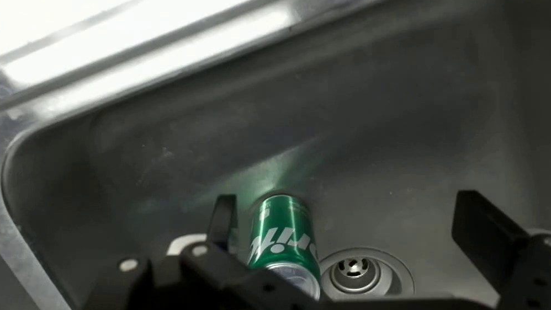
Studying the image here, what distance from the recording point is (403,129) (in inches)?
13.82

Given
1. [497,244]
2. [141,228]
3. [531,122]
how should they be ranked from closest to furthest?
[497,244]
[531,122]
[141,228]

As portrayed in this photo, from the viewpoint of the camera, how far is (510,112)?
1.071 feet

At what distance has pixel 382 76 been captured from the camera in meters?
0.335

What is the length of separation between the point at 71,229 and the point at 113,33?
0.164 m

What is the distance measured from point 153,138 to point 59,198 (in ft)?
0.317

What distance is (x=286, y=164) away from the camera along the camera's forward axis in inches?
14.46

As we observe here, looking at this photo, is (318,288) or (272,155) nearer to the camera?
(318,288)

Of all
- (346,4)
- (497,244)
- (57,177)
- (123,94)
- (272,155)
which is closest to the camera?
(497,244)

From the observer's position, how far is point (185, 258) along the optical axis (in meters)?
0.110

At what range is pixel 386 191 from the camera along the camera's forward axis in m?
0.375

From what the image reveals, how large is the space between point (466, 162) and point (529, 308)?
30.3 centimetres

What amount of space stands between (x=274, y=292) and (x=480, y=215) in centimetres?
8.9

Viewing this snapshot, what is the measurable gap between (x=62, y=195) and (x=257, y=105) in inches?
6.56

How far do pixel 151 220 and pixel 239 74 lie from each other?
0.167 meters

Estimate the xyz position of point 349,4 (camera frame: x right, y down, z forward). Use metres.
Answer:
(0.037, -0.075, 0.203)

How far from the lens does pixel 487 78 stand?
1.067ft

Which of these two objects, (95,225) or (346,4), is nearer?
(346,4)

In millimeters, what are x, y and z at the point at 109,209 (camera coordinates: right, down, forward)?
(-145, 48, 348)

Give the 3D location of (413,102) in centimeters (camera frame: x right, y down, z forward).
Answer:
(11.6, -4.4, 34.2)

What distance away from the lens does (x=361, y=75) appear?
1.097 feet

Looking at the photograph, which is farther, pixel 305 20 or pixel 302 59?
pixel 302 59

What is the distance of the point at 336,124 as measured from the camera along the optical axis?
35.1cm
